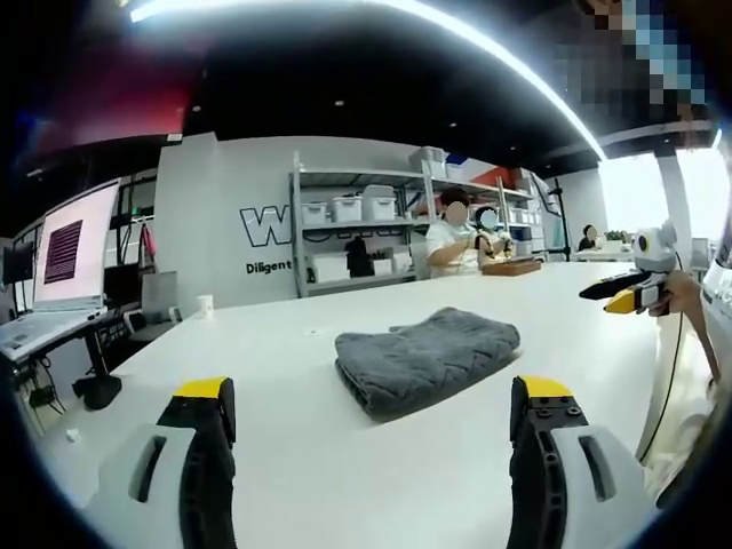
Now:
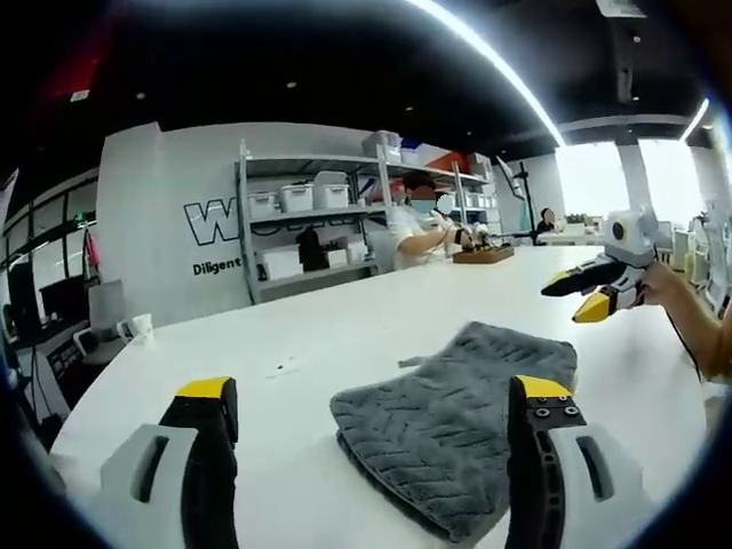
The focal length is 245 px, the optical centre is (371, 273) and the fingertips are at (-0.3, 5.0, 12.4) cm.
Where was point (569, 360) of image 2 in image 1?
[504, 335]
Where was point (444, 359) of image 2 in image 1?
[419, 327]
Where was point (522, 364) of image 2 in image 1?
[470, 334]
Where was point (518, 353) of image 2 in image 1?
[470, 327]
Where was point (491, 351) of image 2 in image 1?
[453, 325]
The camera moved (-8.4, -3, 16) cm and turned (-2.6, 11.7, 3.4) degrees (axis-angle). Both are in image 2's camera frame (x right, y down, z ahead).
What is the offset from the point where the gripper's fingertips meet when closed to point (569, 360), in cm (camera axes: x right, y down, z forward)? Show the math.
Same point in image 1: (504, 335)
Lens distortion: too large to triangulate
Estimated depth ~ 19.2 cm
Right of the camera ~ 22.0 cm
Down from the camera ~ 9.7 cm
Offset = (right, down, depth) - fingertips = (22.0, 9.7, 19.2) - (-0.3, 5.0, 12.4) = (22.3, 4.7, 6.8) cm
Between the fingers? no
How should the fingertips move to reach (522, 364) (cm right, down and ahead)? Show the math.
Same point in image 1: (470, 334)
Lens distortion: too large to triangulate
Estimated depth ~ 21.7 cm
Right of the camera ~ 16.5 cm
Down from the camera ~ 9.9 cm
Offset = (right, down, depth) - fingertips = (16.5, 9.9, 21.7) - (-0.3, 5.0, 12.4) = (16.8, 4.9, 9.3) cm
Between the fingers? no
